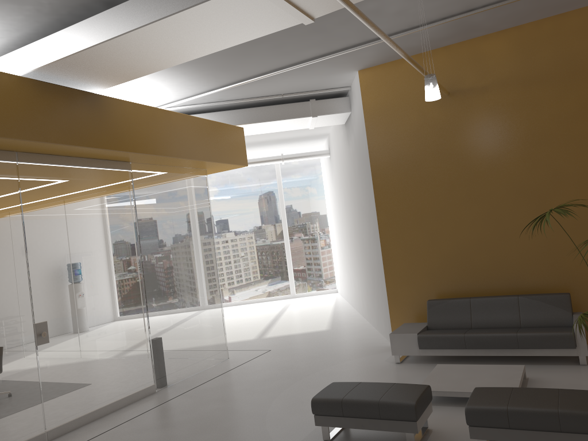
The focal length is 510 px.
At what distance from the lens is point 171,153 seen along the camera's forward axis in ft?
24.1

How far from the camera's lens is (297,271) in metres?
16.2

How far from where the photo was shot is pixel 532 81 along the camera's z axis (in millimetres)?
7109

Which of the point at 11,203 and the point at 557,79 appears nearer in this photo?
the point at 11,203

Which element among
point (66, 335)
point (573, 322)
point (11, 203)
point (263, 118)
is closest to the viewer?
point (11, 203)

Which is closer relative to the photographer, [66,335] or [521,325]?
[66,335]

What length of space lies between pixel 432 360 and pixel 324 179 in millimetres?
9569

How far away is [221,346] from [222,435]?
338 cm

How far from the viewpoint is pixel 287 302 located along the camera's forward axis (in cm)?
1525

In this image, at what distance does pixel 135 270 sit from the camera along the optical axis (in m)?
7.14

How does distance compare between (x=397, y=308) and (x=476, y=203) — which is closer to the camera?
(x=476, y=203)

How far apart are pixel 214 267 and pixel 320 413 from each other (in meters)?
4.38

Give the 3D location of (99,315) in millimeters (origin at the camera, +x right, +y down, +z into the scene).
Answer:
(-2492, 1215, 6508)

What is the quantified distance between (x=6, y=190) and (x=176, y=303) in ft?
9.84

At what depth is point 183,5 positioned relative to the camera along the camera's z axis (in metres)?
4.46

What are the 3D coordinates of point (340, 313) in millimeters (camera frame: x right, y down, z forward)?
(1099, 2204, 12104)

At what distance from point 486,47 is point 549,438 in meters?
5.54

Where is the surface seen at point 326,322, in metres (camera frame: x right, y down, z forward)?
(0.70, 2.22, 11.02)

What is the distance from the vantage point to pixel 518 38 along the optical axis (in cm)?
718

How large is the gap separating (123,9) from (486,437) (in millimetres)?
4914

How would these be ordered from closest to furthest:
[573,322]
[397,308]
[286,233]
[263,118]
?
[573,322], [397,308], [263,118], [286,233]

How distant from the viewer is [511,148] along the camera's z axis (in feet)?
23.8

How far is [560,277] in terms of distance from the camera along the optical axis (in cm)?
702
